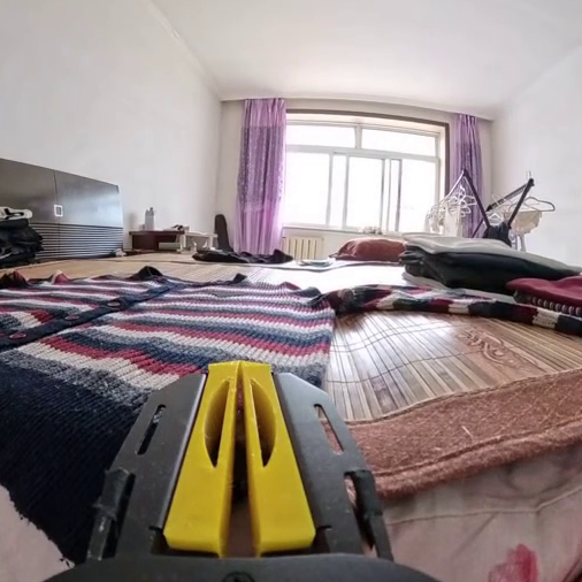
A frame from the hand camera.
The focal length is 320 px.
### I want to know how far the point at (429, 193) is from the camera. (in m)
4.32 meters

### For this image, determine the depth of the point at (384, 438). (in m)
0.16 meters

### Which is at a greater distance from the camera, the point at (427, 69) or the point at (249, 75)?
the point at (249, 75)

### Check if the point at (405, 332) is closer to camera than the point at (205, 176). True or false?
true

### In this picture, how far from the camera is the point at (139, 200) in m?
2.64 meters

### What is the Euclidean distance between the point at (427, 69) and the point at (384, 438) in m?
4.33 meters

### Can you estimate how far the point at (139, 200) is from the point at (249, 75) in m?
2.41 meters

